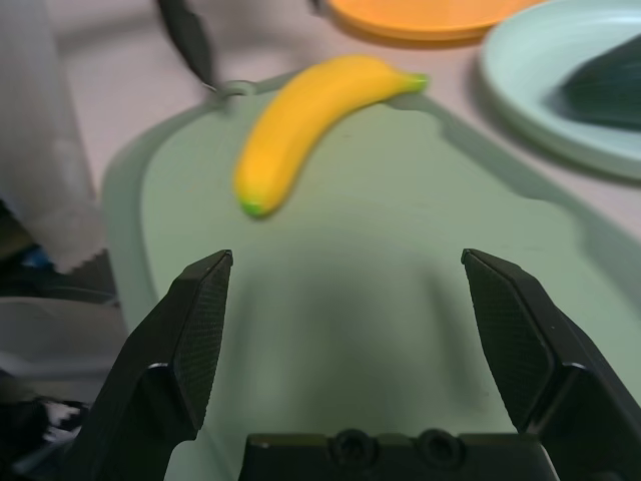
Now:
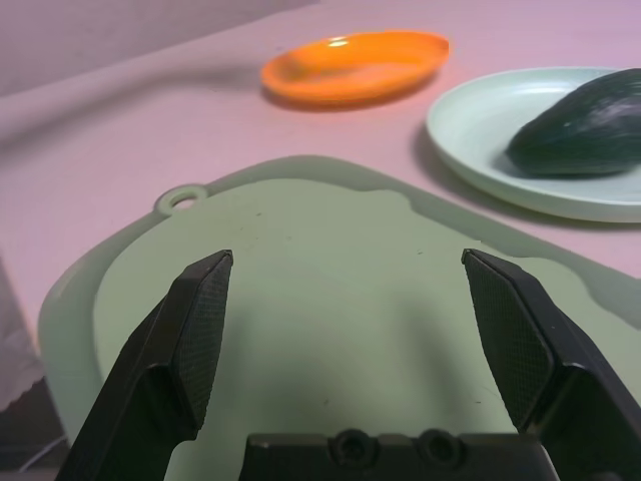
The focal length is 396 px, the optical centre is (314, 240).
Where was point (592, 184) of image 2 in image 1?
[639, 137]
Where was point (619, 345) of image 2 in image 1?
[593, 291]
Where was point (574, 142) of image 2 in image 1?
[630, 88]
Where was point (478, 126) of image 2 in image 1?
[542, 58]
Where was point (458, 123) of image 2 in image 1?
[520, 52]
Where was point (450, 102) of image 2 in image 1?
[517, 26]
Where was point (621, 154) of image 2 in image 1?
out of view
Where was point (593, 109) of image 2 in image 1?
out of view
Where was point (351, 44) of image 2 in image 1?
out of view
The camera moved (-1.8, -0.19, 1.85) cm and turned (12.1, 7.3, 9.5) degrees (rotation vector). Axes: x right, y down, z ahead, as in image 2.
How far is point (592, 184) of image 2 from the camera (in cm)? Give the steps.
In image 1: (639, 137)
Lens distortion: small
Corrected for the turn = (639, 137) rotated by (-12.1, -7.3, -9.5) degrees = (540, 186)
Parallax in x = 540 - 592 = -52 px
Pixels from centre = 540 - 314 = 226 px
Depth = (focal length × move right - pixels from centre × move ahead) / parallax = (396 × (-1.8) - 226 × 1.85) / (-52) = (-712.8 - 418.1) / (-52) = -1130.9 / (-52) = 21.7 cm
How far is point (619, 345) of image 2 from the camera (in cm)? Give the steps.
In image 1: (593, 291)
Lens distortion: small
Corrected for the turn = (593, 291) rotated by (-12.1, -7.3, -9.5) degrees = (543, 330)
Parallax in x = 543 - 619 = -76 px
Pixels from centre = 543 - 314 = 229 px
Depth = (focal length × move right - pixels from centre × move ahead) / parallax = (396 × (-1.8) - 229 × 1.85) / (-76) = (-712.8 - 423.65) / (-76) = -1136.45 / (-76) = 15.0 cm
